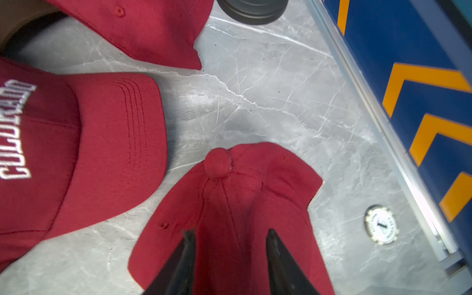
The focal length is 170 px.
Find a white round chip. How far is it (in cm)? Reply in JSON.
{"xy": [381, 225], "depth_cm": 19.4}
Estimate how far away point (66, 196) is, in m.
0.15
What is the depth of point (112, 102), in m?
0.17
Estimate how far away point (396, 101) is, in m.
0.27
